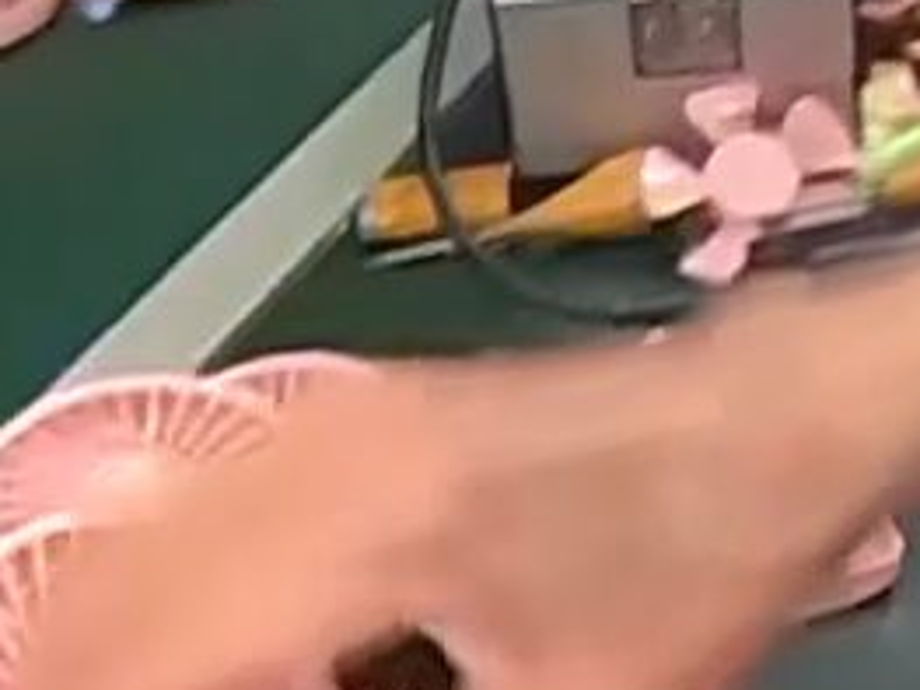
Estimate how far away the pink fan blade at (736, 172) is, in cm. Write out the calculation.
Opposite edges: (677, 267), (855, 134)
Real size ≈ 7.5 cm
Size in pixels = √((855 − 677)² + (267 − 134)²) = 222 px
Focal length ≈ 2070 px
Distance = focal length × real size / size in pixels = 2070 × 7.5 / 222 = 69.9 cm
